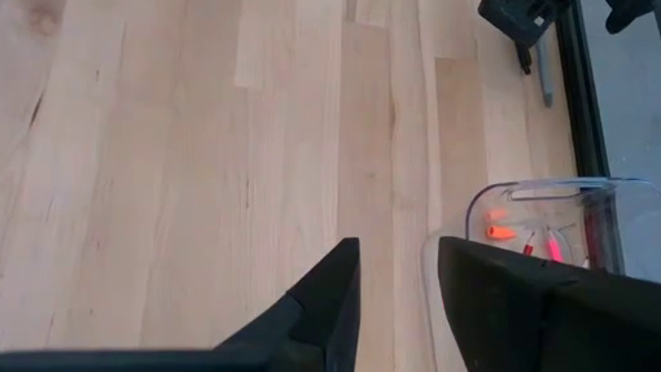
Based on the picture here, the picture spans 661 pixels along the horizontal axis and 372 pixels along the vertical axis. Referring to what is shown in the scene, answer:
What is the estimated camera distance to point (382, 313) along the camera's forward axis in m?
0.341

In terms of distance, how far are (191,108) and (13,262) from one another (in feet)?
0.550

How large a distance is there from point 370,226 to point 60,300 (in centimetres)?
23.4

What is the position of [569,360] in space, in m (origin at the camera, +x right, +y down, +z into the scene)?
(0.031, 0.023, 0.052)

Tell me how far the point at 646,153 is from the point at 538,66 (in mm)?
1364

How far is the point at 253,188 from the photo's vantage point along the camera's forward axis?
1.161 feet

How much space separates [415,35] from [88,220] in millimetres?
331

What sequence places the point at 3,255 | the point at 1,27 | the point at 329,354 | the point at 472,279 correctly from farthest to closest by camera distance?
the point at 1,27 → the point at 3,255 → the point at 472,279 → the point at 329,354

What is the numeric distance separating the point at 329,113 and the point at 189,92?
0.120 metres

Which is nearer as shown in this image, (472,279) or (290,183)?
(472,279)

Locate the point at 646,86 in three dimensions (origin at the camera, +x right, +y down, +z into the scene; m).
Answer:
(1.209, -0.383, 1.524)

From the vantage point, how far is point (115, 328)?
0.312 meters

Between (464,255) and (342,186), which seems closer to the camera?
(464,255)

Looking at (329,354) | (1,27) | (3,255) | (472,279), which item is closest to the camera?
(329,354)

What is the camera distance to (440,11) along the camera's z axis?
433 mm

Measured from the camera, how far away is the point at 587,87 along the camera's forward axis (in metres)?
0.412

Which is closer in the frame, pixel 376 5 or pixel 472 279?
pixel 472 279

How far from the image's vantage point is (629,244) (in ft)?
1.228

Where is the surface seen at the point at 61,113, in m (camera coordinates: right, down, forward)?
(-0.210, -0.057, 0.348)

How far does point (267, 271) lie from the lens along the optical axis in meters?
0.338

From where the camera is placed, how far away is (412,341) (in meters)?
0.338

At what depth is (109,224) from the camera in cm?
33.0

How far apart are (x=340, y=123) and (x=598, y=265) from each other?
27.2 centimetres
